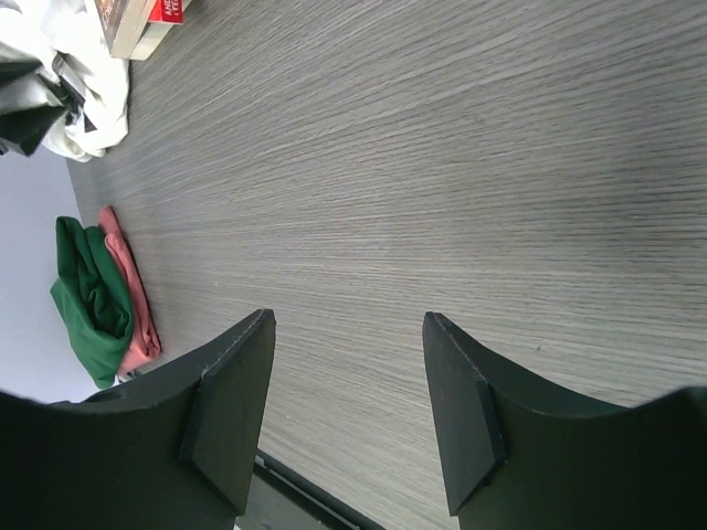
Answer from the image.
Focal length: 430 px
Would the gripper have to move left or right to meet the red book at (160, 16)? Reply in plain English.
Left.
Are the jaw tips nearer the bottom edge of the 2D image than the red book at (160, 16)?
Yes.
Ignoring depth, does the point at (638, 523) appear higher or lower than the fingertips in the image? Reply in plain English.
The point at (638, 523) is lower in the image.
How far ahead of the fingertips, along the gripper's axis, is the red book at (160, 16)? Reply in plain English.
Around 9.5 in to go.
